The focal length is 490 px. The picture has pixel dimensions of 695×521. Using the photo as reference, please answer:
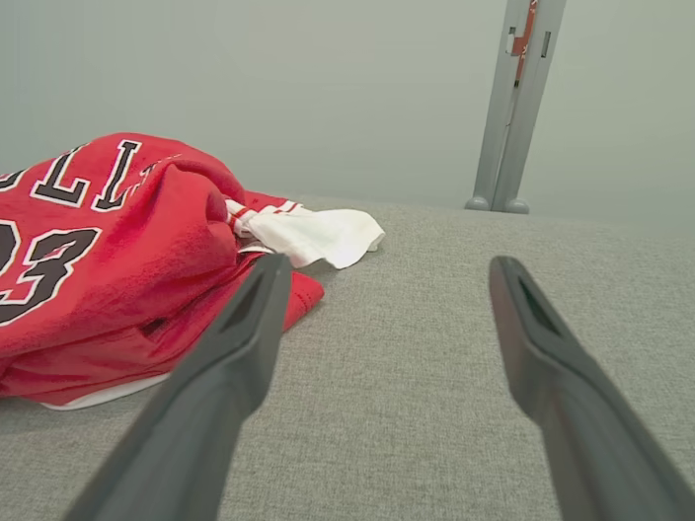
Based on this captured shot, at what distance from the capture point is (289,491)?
21.6cm

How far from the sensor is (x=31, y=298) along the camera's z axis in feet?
0.77

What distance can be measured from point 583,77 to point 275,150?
0.47 meters

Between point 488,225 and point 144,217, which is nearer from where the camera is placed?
point 144,217

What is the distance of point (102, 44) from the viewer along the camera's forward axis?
0.69 m

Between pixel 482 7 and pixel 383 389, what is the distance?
57.2 centimetres

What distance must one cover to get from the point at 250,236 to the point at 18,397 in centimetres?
15.0

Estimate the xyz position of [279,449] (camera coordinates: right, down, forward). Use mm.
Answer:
(-32, 89, 232)

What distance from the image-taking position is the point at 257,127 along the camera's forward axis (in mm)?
738

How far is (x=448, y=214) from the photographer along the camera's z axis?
1.454ft

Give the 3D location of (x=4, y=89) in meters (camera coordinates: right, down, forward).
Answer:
(-0.518, -0.259, 0.730)

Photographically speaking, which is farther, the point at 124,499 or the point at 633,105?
the point at 633,105

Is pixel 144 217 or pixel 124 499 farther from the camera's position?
pixel 144 217

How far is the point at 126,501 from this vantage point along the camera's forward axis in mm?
60

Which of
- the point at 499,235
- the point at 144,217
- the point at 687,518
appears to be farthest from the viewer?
the point at 499,235

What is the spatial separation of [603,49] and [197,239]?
2.137 feet

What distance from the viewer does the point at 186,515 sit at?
64 mm

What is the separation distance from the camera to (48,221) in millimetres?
283

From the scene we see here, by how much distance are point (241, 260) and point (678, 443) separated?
26.3cm

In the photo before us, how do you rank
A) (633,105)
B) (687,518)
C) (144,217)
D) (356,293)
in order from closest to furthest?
(687,518) → (144,217) → (356,293) → (633,105)

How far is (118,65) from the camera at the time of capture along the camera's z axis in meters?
0.70

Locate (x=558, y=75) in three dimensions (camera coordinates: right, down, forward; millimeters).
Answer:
(301, -265, 661)

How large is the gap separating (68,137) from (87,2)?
0.689ft
